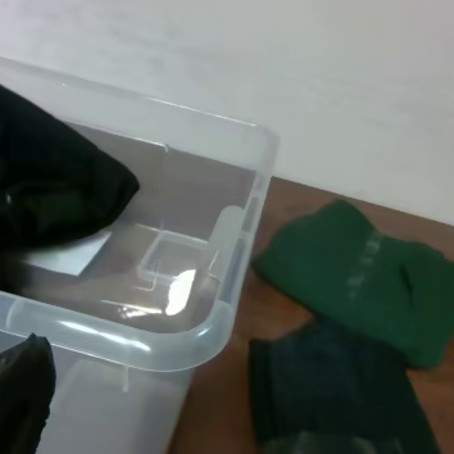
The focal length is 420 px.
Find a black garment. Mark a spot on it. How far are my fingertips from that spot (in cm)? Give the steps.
Where the fingertips would meet: at (257, 374), depth ≈ 9.5 cm
Black garment: at (331, 389), depth ≈ 25.7 cm
Ahead = object depth - fingertip depth = 25.7 - 9.5 = 16.2 cm
Right of the fingertips ≈ 4.6 cm
Down from the fingertips ≈ 6.9 cm
Total distance = √(ahead² + right² + down²) = √(16.2² + 4.6² + 6.9²) = 18.2 cm
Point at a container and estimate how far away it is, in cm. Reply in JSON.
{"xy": [131, 312], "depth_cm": 31.9}
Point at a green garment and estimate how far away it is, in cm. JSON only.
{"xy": [377, 281], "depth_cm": 35.6}
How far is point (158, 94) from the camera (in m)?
0.580
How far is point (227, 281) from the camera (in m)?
0.176
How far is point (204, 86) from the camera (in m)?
0.568
